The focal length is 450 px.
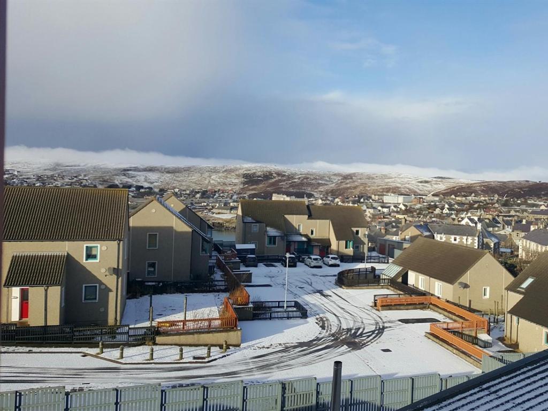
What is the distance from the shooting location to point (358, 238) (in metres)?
57.2

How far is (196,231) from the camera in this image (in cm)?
3625

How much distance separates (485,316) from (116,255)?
25.9m

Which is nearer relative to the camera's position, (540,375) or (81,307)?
(540,375)

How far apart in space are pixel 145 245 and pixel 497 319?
26.6 m

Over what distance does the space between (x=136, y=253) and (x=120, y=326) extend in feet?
42.4

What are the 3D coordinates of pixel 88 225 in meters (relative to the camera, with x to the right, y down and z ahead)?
(-10.46, 1.13, 25.25)

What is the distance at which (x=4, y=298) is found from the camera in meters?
22.2

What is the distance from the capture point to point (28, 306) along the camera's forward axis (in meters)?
22.6

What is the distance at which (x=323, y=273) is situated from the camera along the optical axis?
44469 millimetres

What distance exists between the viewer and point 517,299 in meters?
26.9

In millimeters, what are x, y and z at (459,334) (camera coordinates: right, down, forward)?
(10648, 7370, 25625)

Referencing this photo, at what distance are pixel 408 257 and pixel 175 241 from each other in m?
20.5

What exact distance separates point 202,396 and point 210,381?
362 centimetres

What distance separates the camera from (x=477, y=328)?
26672 millimetres

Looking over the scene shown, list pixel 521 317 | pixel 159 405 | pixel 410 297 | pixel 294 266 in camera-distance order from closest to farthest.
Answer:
1. pixel 159 405
2. pixel 521 317
3. pixel 410 297
4. pixel 294 266

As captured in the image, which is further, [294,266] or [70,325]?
[294,266]

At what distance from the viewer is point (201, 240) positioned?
37.2 m

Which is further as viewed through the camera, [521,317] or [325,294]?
[325,294]

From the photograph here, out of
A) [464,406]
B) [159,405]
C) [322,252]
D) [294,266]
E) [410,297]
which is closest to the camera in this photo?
[464,406]

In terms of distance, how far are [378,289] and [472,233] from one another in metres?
43.8

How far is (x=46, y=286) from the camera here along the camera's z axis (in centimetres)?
2239

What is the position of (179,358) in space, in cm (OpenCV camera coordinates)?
(-441, 710, 2080)
